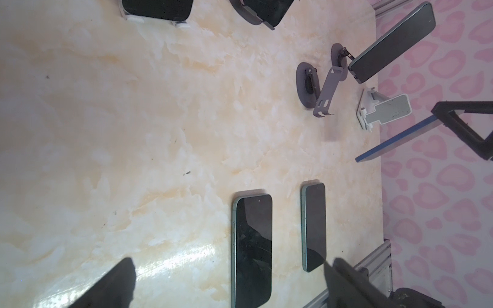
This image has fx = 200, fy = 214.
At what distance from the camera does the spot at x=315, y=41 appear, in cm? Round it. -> 44
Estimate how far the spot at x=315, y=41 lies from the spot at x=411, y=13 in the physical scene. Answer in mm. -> 160
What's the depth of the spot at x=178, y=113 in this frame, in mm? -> 224
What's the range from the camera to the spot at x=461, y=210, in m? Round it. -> 0.61
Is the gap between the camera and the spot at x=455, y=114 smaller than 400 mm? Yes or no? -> Yes.
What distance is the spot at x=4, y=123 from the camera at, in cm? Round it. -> 13
